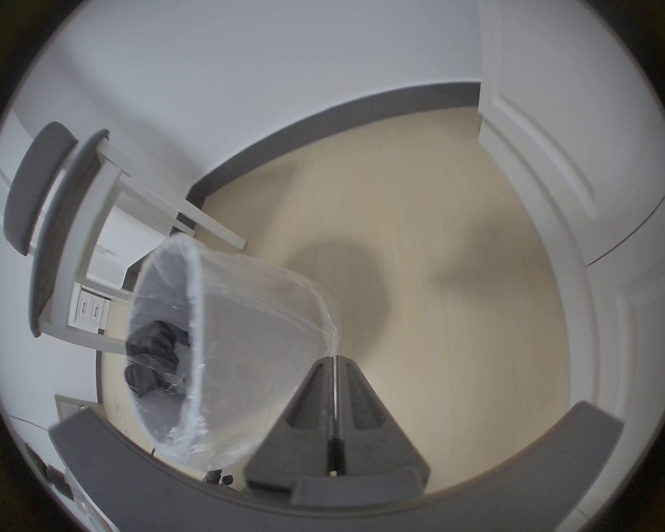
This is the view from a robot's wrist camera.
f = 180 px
The camera sees the point at (x=443, y=362) at a depth of 8.8in.
The z-distance from the camera to the point at (x=424, y=345) is 9.6in.
The point at (x=327, y=137) sits 21.1in from the camera.
